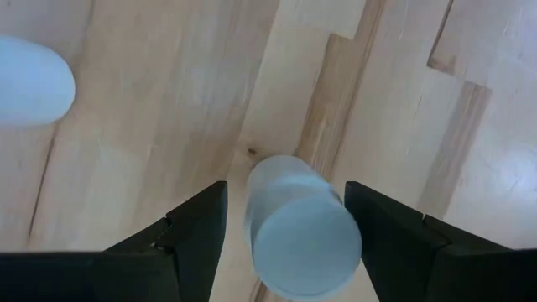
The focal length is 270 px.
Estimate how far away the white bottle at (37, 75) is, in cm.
12.5
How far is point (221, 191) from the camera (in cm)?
9.4
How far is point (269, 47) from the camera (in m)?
0.144
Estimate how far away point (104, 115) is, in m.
0.143
